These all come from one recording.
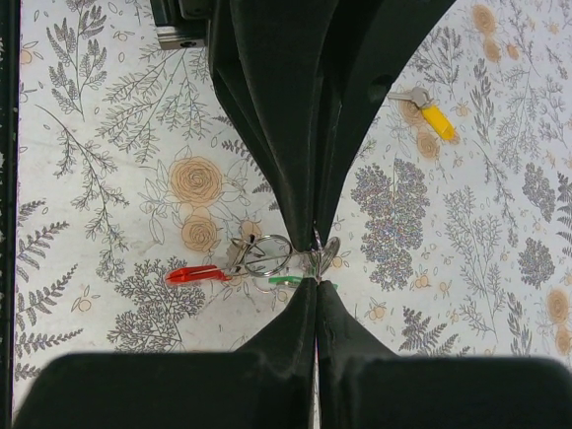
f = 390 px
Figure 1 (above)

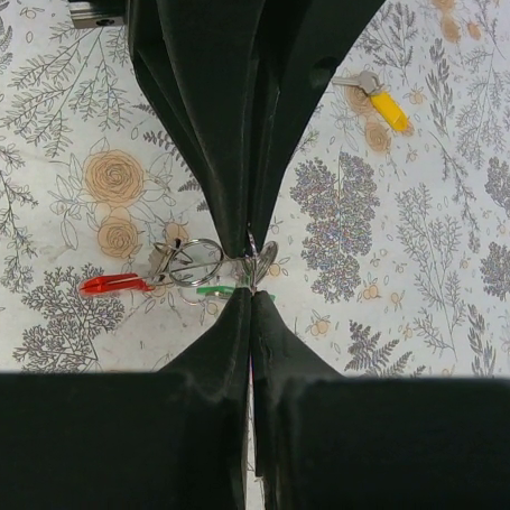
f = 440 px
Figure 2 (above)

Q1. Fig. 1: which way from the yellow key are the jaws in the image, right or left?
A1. Left.

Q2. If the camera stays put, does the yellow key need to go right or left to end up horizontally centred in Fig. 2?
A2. Left.

